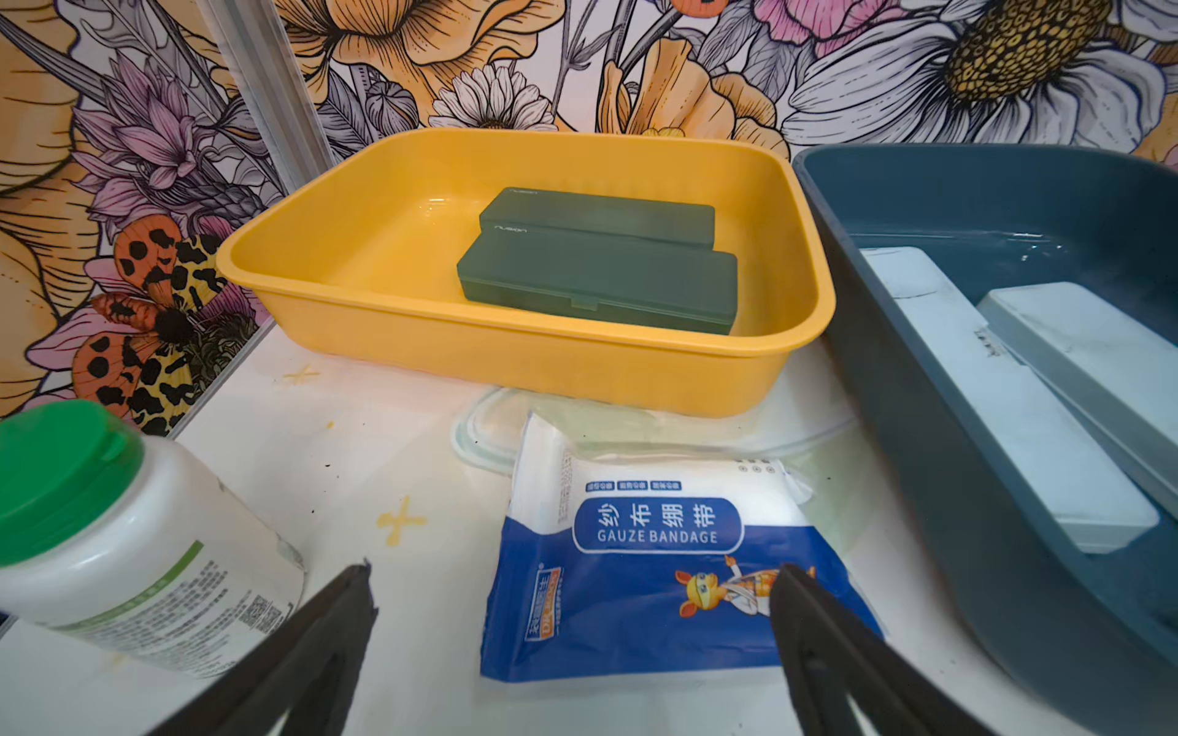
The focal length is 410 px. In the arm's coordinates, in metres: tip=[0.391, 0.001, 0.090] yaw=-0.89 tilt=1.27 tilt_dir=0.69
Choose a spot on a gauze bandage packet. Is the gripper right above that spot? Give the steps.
Gauze bandage packet: pixel (651, 554)
Going straight down, the gripper lands at: (582, 659)
Offset right in the image ≈ 0.025 m
Offset up in the image ≈ 0.028 m
Image right, in the arm's axes = (cos(yaw), sin(yaw)) = (cos(-0.89), sin(-0.89)) = (0.629, -0.777)
Image up, in the arm's axes = (-sin(yaw), cos(yaw)) = (0.777, 0.629)
Move = offset right · image right + offset up · image up = 0.025 · (0.629, -0.777) + 0.028 · (0.777, 0.629) = (0.037, -0.002) m
Target = tip + move = (0.391, 0.001) + (0.037, -0.002) = (0.428, -0.001) m
Distance to move = √(0.037² + (-0.002)²) = 0.037 m
Lined up (within 0.02 m)? 0.037 ≥ 0.02, so no
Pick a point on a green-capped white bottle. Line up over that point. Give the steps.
Green-capped white bottle: pixel (127, 541)
Going straight down, the gripper lands at: (582, 659)
Offset right in the image ≈ -0.123 m
Offset up in the image ≈ 0.015 m
Image right, in the arm's axes = (cos(yaw), sin(yaw)) = (cos(-0.89), sin(-0.89)) = (0.629, -0.777)
Image up, in the arm's axes = (-sin(yaw), cos(yaw)) = (0.777, 0.629)
Move = offset right · image right + offset up · image up = -0.123 · (0.629, -0.777) + 0.015 · (0.777, 0.629) = (-0.066, 0.105) m
Target = tip + move = (0.391, 0.001) + (-0.066, 0.105) = (0.325, 0.106) m
Distance to move = √((-0.066)² + 0.105²) = 0.124 m
Lined up to begin with (within 0.02 m)? 0.124 ≥ 0.02, so no
